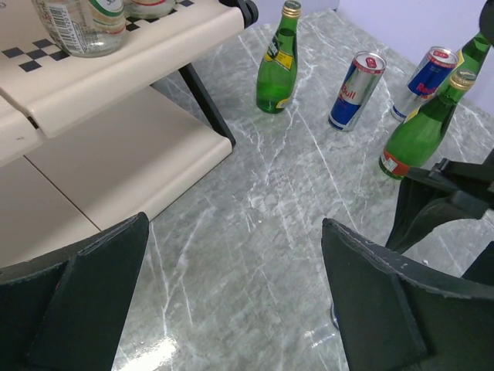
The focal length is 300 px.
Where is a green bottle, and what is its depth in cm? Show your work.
Pixel: (276, 73)
Edge pixels: (265, 54), (297, 59)
Size in the image = √((297 - 265)² + (59 - 54)²) = 32 px
Actual size ≈ 5.2 cm
Depth = focal length × actual size / size in the image = 300 × 5.2 / 32 = 48.8 cm
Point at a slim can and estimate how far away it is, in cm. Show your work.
Pixel: (367, 66)
Edge pixels: (336, 129), (375, 52)
Size in the image = √((375 - 336)² + (129 - 52)²) = 86 px
Actual size ≈ 14.1 cm
Depth = focal length × actual size / size in the image = 300 × 14.1 / 86 = 49.2 cm
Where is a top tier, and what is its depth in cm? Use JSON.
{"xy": [59, 89], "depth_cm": 22.3}
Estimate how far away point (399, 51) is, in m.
0.784
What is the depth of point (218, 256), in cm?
40.3
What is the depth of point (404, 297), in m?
0.072
